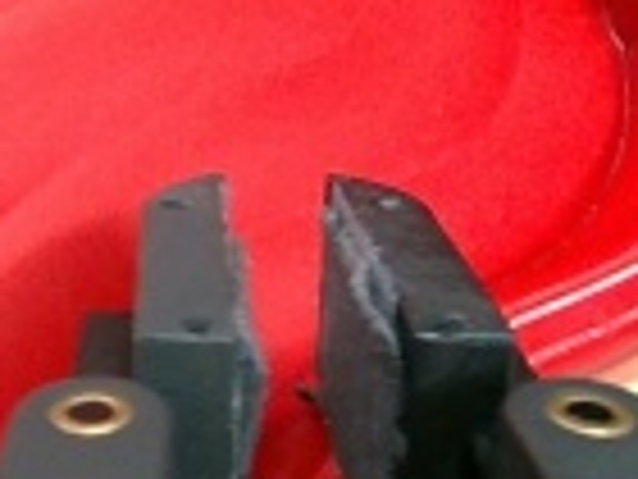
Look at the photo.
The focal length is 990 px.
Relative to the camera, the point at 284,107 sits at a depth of 6.4 inches.
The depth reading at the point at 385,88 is 6.9 inches.
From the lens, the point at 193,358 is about 3.0 inches away.
